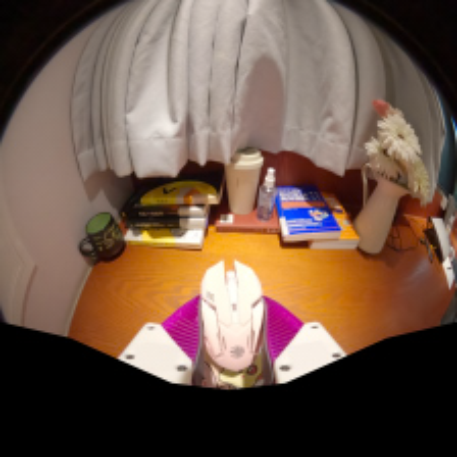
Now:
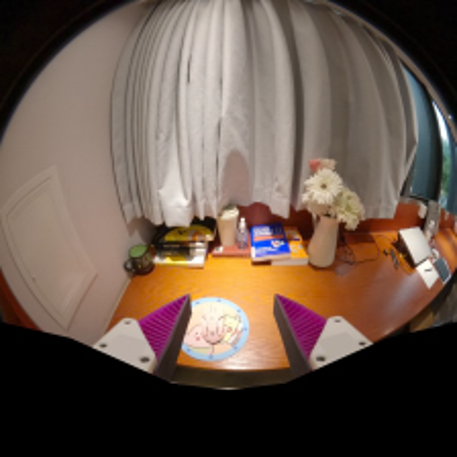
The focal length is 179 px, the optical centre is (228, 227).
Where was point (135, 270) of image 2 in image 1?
[96, 253]
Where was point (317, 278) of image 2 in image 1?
[369, 270]
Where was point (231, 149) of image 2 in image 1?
[262, 53]
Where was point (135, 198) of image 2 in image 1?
[98, 140]
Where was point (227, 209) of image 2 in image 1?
[245, 152]
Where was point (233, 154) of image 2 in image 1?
[265, 60]
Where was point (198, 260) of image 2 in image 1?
[194, 236]
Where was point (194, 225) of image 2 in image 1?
[188, 179]
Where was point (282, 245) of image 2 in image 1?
[326, 218]
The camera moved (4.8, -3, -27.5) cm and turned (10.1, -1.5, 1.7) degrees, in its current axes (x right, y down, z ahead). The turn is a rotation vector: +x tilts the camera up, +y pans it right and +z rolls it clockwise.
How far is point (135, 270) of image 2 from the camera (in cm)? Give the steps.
In image 1: (96, 253)
Lens distortion: too large to triangulate
Depth ≈ 61.7 cm
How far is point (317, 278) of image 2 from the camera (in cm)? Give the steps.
In image 1: (369, 270)
Lens distortion: too large to triangulate
Depth ≈ 57.8 cm
